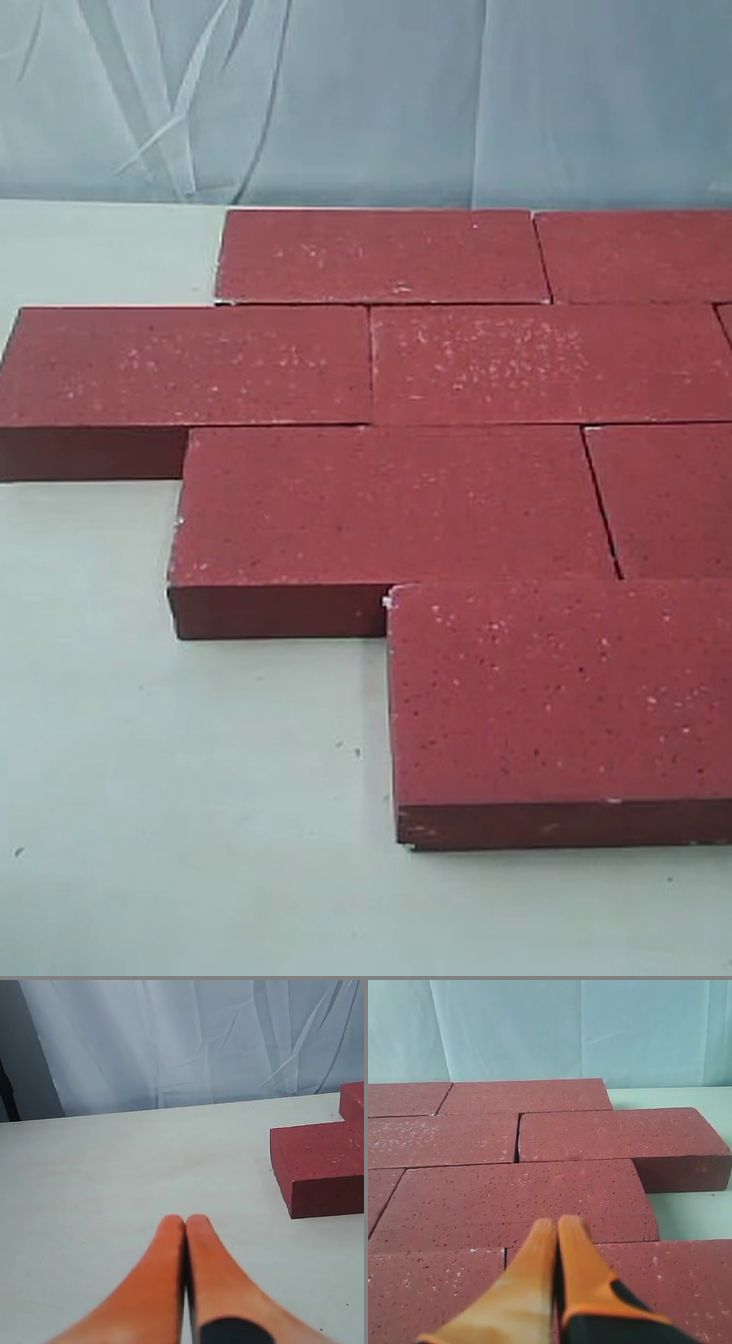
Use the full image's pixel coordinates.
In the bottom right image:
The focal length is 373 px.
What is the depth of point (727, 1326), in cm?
23.9
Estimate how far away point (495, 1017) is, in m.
0.634
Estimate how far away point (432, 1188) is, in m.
0.363
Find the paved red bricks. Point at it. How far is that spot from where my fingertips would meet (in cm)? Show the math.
Where the fingertips would meet: pixel (558, 1244), depth ≈ 12.0 cm
Paved red bricks: pixel (516, 1197), depth ≈ 34.9 cm
Ahead = object depth − fingertip depth = 34.9 − 12.0 = 22.9 cm
Right of the fingertips ≈ -4.1 cm
Down from the fingertips ≈ 1.7 cm
Distance = √(ahead² + right² + down²) = √(22.9² + (-4.1)² + 1.7²) = 23.3 cm
